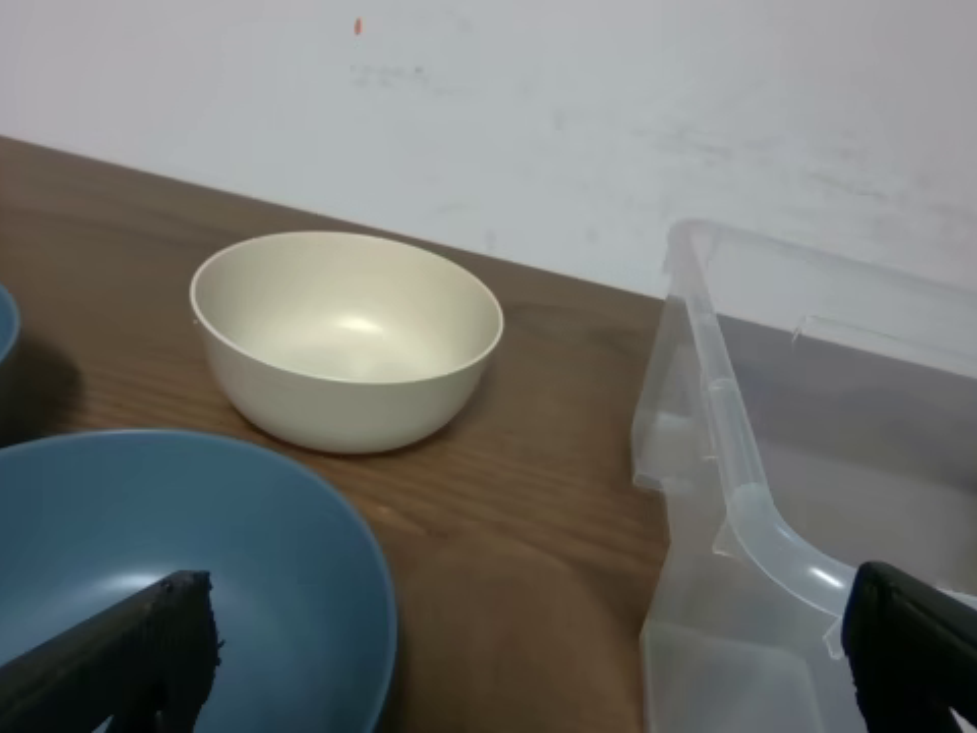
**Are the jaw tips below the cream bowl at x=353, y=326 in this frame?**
yes

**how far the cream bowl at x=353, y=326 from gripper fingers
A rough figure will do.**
around 15 in

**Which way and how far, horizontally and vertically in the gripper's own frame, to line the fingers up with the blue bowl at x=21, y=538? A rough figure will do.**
left by 7 in; down by 3 in

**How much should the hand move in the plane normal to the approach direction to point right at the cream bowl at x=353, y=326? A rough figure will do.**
left by 4 in; down by 4 in

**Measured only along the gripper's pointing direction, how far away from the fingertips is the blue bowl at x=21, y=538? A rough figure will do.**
around 4 in

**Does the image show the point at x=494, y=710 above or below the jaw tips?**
below

